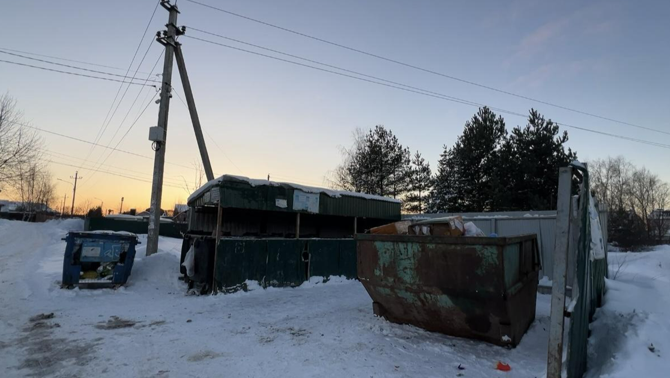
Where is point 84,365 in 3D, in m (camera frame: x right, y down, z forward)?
(-3.01, 2.12, 4.25)

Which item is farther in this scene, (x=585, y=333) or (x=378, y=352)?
(x=378, y=352)

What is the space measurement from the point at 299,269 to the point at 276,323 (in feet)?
14.7

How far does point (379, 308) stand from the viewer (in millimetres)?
6262

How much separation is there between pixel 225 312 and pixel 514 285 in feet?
18.0

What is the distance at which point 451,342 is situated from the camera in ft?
17.0

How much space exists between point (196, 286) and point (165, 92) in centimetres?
667

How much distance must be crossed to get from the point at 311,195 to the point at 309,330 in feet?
19.0

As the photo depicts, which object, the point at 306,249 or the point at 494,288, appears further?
the point at 306,249

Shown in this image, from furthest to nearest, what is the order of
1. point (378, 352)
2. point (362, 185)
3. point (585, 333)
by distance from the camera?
1. point (362, 185)
2. point (378, 352)
3. point (585, 333)

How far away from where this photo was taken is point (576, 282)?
325 centimetres

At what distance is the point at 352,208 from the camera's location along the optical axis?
12.8 meters

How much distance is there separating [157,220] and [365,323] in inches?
330

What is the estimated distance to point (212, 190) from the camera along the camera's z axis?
9703mm

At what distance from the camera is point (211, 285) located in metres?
9.27

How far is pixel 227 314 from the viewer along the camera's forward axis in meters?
7.18

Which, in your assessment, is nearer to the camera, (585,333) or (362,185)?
(585,333)

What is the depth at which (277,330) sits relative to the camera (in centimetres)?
602

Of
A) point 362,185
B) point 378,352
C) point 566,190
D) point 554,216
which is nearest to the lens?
point 566,190

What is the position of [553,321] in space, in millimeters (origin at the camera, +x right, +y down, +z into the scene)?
(1964, 1193, 3178)

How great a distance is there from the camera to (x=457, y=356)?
183 inches

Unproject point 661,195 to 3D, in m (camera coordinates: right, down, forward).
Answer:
(45.61, 0.86, 49.38)

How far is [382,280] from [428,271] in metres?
0.86
